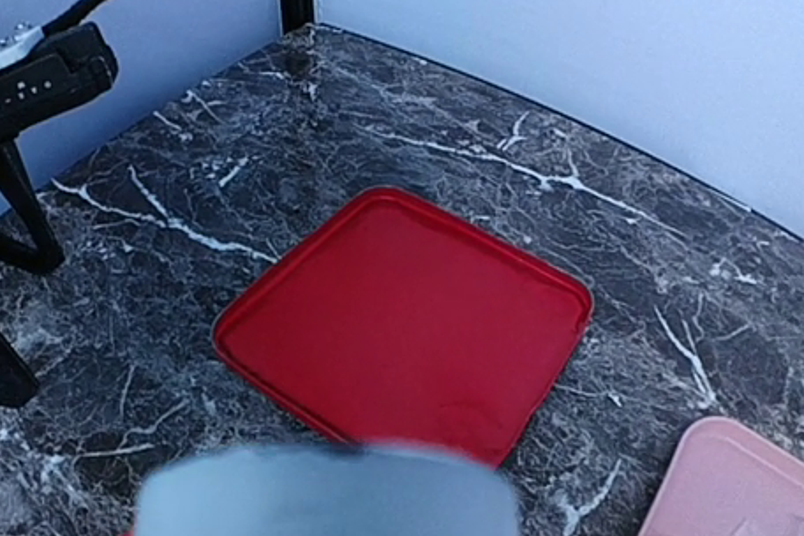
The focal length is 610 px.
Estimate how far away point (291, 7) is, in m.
0.666
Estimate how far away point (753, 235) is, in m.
0.410
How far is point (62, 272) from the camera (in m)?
0.415
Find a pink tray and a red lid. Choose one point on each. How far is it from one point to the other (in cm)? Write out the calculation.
Pink tray: pixel (729, 476), depth ≈ 28.4 cm
Red lid: pixel (404, 327), depth ≈ 37.0 cm
Offset across the image ≈ 20.5 cm
Depth offset = 37.0 - 28.4 = 8.6 cm
Distance = √(offset across the image² + depth offset²) = √(20.5² + 8.6²) = 22.2 cm
